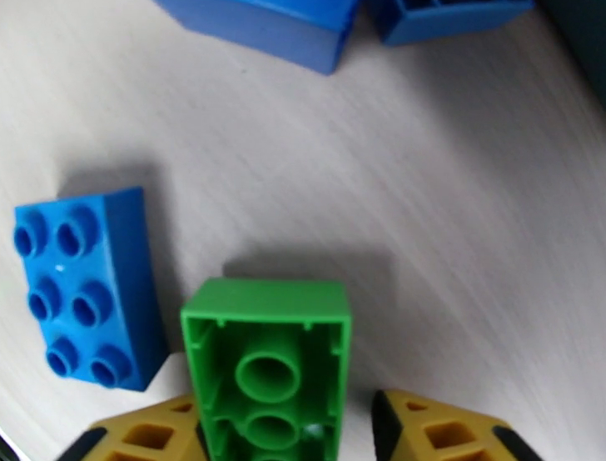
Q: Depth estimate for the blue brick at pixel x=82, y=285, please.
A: 65mm.
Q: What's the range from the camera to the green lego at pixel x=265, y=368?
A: 73mm.
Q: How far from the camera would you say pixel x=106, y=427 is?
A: 61mm.
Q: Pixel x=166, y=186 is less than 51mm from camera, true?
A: No.
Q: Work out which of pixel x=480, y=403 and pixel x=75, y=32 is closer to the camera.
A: Pixel x=75, y=32.
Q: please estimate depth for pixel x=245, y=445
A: 81mm.
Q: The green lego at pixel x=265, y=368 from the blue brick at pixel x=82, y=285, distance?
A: 45mm.
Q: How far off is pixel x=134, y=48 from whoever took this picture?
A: 72mm.
